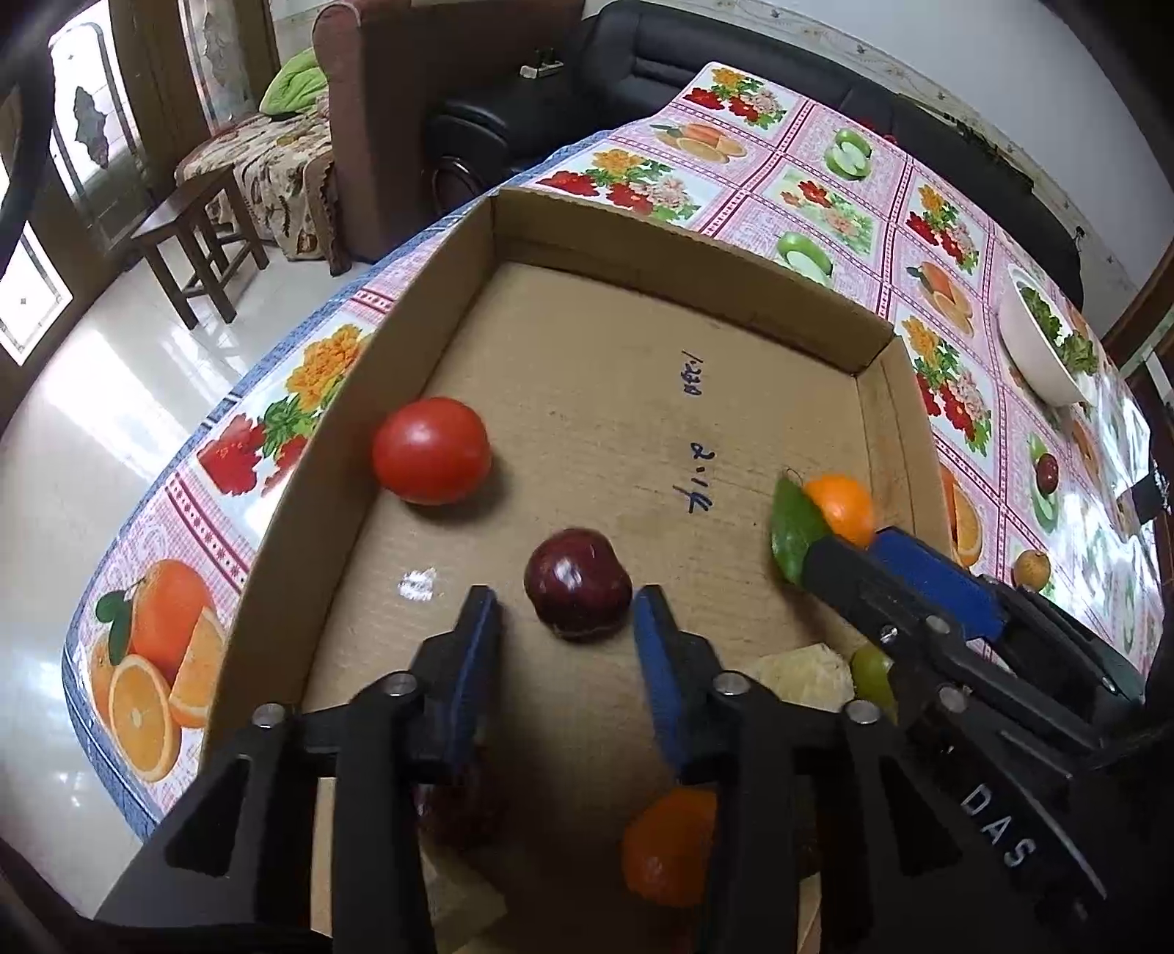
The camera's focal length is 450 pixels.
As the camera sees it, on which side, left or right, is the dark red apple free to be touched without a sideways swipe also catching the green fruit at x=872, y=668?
left
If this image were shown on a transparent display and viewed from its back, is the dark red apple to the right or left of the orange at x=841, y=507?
right
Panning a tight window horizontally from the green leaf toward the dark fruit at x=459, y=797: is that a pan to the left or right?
left
